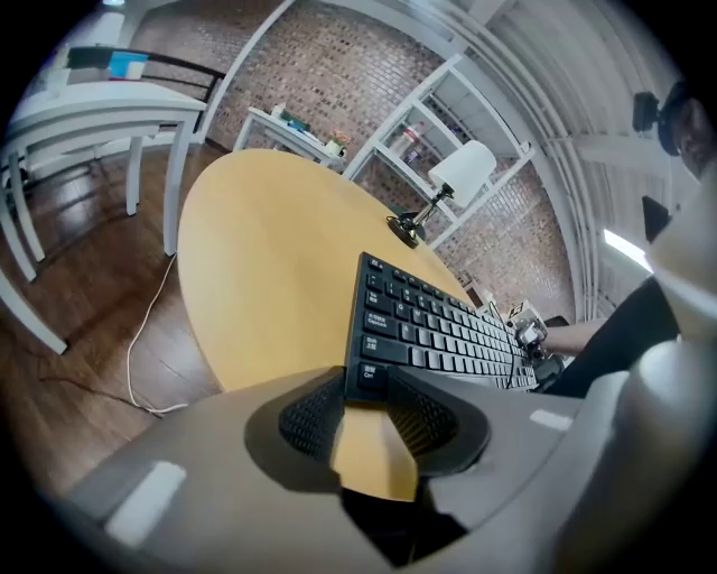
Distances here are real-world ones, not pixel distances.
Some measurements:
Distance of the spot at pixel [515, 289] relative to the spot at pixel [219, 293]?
3.42 m

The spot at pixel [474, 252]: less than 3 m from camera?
yes

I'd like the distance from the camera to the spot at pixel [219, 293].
0.09 m

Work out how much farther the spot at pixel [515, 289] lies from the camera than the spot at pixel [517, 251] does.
0.33 m

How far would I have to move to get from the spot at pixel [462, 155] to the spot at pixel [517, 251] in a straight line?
2.48 m

